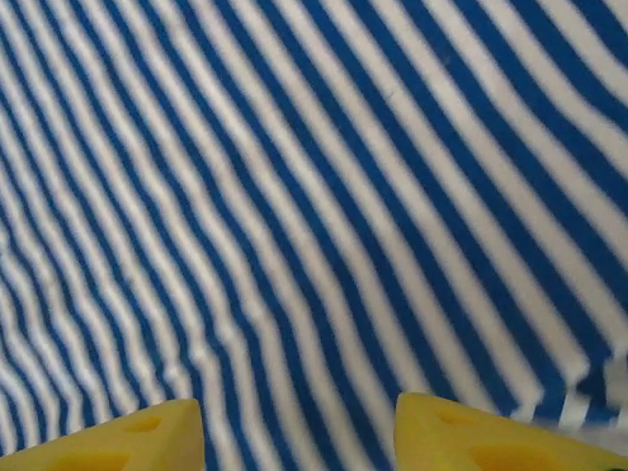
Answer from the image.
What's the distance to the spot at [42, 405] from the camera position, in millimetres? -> Somewhere near 147 millimetres.
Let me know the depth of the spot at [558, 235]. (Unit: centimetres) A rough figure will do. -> I'd say 11 centimetres.
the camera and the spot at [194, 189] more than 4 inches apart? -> yep
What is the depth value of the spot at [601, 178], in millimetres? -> 107 millimetres from the camera.
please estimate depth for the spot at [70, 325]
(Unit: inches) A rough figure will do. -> It's 6 inches away.
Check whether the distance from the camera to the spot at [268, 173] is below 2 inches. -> nope
